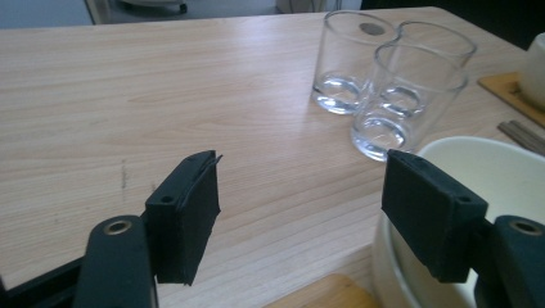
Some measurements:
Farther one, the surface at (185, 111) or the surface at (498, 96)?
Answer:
The surface at (498, 96) is deeper.
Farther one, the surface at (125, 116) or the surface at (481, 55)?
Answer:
The surface at (481, 55) is deeper.
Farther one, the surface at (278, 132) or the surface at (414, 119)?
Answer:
The surface at (278, 132) is deeper.
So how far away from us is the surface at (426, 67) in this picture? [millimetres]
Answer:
I'd estimate 250 mm.
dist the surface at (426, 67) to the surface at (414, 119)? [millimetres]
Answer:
They're about 65 mm apart.
